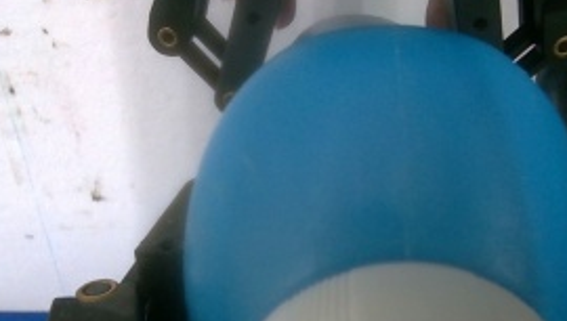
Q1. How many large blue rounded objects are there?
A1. There is one.

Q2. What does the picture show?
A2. A close-up of a smooth, rounded blue object with a pale grey or white section, between black gripper parts over a marked white surface.

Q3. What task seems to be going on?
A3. Grasping or handling an object with a gripper

Q4. Tell me how far into the scene the blue bottle at (391, 198) sits, measured from the camera. Report lengths in inches.
A4. approximately 2.9 inches

Q5. Range to the surface at (179, 112) (inches)?
A5. approximately 10.5 inches

